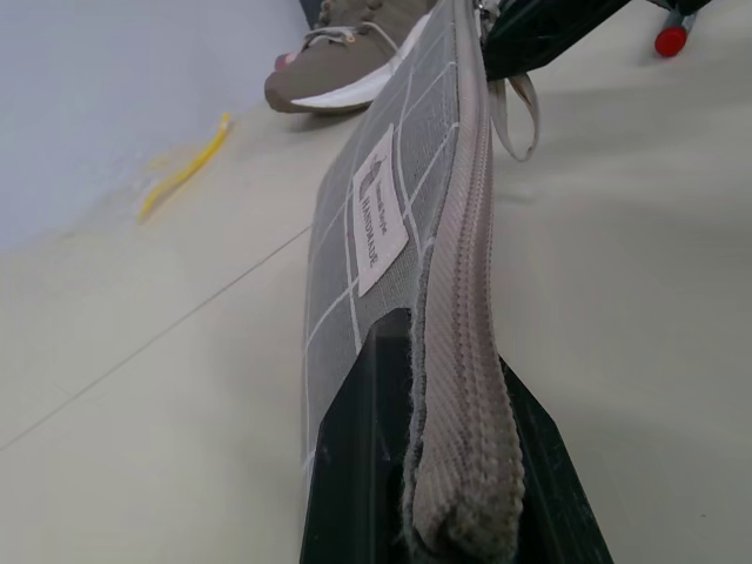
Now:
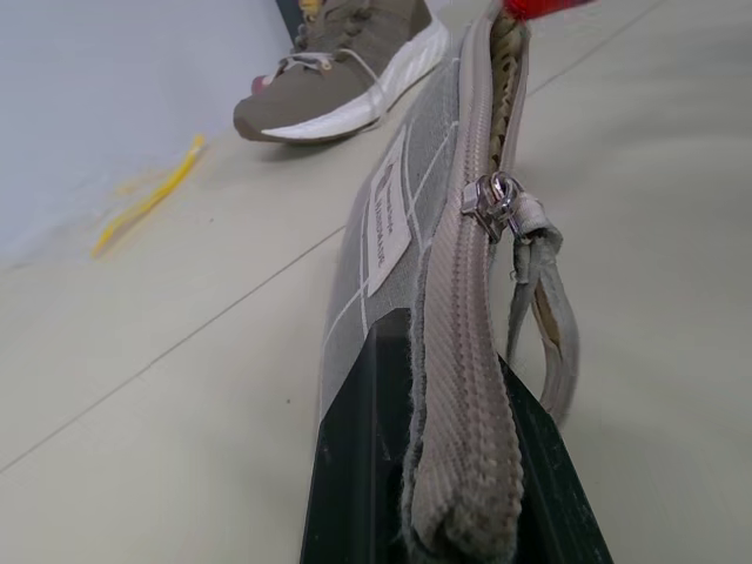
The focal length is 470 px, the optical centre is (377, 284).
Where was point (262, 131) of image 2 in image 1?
[292, 101]
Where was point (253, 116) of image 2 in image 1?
[282, 88]
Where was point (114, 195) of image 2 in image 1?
[150, 169]
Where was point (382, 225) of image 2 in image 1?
moved
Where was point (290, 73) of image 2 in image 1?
[316, 47]
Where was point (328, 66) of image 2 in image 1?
[352, 38]
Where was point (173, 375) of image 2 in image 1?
[228, 308]
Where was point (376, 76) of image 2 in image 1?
[397, 47]
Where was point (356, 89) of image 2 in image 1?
[378, 60]
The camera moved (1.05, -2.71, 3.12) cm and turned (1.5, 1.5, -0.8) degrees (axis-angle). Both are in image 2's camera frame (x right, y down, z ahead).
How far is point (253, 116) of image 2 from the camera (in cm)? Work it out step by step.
Same point in image 1: (282, 88)
Lens distortion: small
Corrected for the turn = (282, 88) rotated by (-1.5, -1.5, 0.8) degrees = (273, 100)
Parallax in x = 273 - 253 = 20 px
Pixels from centre = 273 - 377 = -104 px
Depth = (focal length * move right - pixels from centre * move ahead) / parallax = (470 * 1.05 - (-104) * 3.12) / 20 = (493.5 - (-324.48)) / 20 = 817.98 / 20 = 40.9 cm
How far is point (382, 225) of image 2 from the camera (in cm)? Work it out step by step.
Same point in image 1: it moved, so can't triangulate
Estimated depth ~ 12.9 cm
